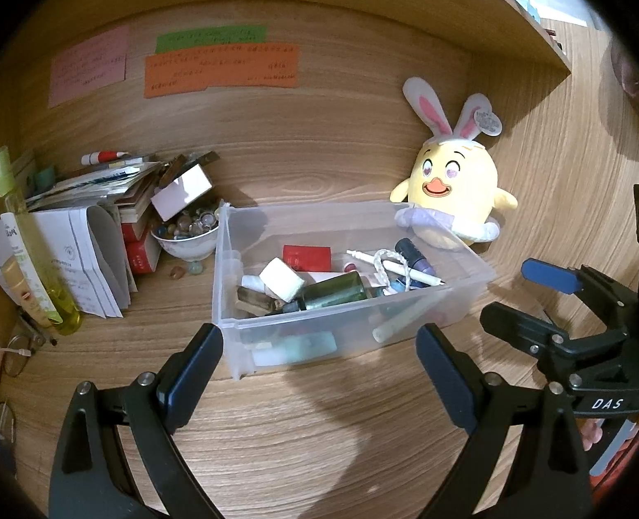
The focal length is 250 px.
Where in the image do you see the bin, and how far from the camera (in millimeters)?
[353,221], 318 millimeters

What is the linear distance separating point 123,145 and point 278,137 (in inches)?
8.98

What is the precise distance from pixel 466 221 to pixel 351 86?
0.829ft

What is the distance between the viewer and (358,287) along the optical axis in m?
0.211

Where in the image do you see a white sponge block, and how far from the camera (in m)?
(281, 285), 0.215 m

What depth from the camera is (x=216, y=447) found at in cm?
13.7

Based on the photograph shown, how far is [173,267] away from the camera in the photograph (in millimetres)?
290

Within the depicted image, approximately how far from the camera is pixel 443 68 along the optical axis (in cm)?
30.6

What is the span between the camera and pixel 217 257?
192 millimetres

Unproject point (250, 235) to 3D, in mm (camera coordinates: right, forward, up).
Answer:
(-81, 289, 28)

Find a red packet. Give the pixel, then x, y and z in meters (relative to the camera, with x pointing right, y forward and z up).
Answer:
(306, 257), at (-0.014, 0.282, 0.003)

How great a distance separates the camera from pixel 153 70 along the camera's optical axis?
0.663 feet

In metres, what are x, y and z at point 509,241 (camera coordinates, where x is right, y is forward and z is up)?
(0.318, 0.336, 0.029)

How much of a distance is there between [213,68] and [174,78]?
5.3cm

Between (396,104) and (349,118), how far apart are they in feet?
0.284

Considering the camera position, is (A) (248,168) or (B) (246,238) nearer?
(B) (246,238)

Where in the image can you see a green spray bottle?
(36, 246)

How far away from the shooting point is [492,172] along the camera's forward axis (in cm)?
29.0

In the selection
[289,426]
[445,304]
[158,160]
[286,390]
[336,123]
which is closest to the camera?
[289,426]

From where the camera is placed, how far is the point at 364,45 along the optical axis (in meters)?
0.267

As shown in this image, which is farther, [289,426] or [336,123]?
[336,123]

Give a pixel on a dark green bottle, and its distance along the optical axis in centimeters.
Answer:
(334, 291), 21.2 centimeters
